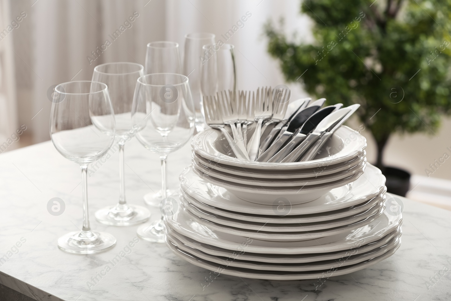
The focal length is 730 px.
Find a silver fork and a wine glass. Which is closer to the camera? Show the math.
Silver fork: pixel (260, 118), depth: about 98.8 cm
Wine glass: pixel (82, 147), depth: about 89.5 cm
Compare the depths: 89.5 < 98.8
Closer: wine glass
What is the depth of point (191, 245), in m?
0.86
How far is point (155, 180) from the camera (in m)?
1.16
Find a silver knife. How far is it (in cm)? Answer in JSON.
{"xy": [303, 131], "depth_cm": 94.0}
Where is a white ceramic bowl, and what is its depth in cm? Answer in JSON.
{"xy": [328, 155], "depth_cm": 94.7}
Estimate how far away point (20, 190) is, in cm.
110.8
